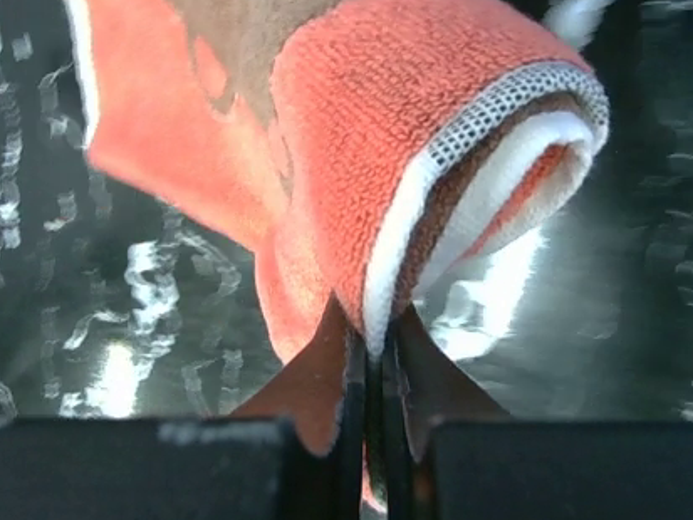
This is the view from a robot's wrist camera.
1. Guess how far pixel (54, 176) is from the lens. Reply in plain English.
Roughly 14.1 in.
2. Guess how far pixel (542, 79) is from the lens. Reply in plain English.
Roughly 4.3 in.
3. Guess how far pixel (589, 249) is from the lens. Reply in plain English.
Roughly 11.2 in.
4. Guess how far pixel (173, 270) is from the lens. Reply in plain English.
Roughly 14.1 in.
5. Guess how far pixel (614, 289) is from the lens. Reply in plain English.
Roughly 11.3 in.
6. Guess how far pixel (428, 84) is from the lens. Reply in plain English.
Roughly 4.2 in.
7. distance from camera to pixel (692, 334)? Reply in plain English.
Estimated at 11.3 in.
